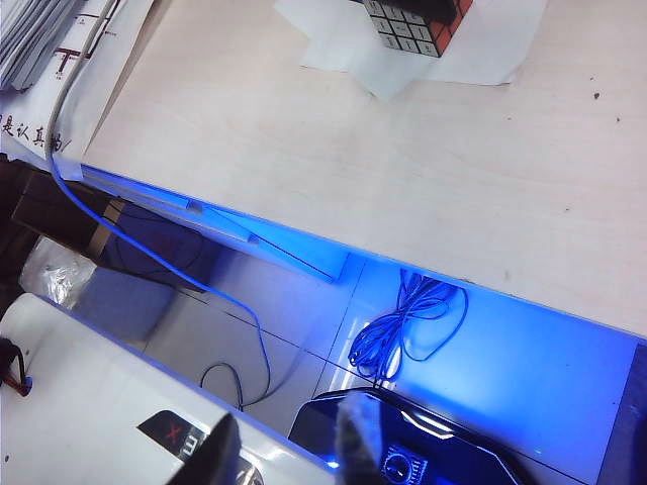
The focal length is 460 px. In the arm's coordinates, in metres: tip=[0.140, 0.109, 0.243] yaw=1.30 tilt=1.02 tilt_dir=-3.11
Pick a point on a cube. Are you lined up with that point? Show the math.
Cube: pixel (402, 30)
Going straight down, the gripper lands at: (551, 437)
Error right in the picture: about -0.022 m
Error up in the picture: about 0.298 m
Picture right, in the arm's axes = (cos(yaw), sin(yaw)) = (cos(1.30), sin(1.30)) = (0.267, 0.964)
Picture up, in the arm's axes = (-sin(yaw), cos(yaw)) = (-0.964, 0.267)
Move = error right * picture right + error up * picture up = -0.022 * (0.267, 0.964) + 0.298 * (-0.964, 0.267) = (-0.293, 0.058) m
New position = tip + move = (0.140, 0.109) + (-0.293, 0.058) = (-0.153, 0.167) m
Distance to move = sqrt((-0.293)^2 + 0.058^2) = 0.299 m
Lined up (within 0.02 m)? 0.299 >= 0.02, so no
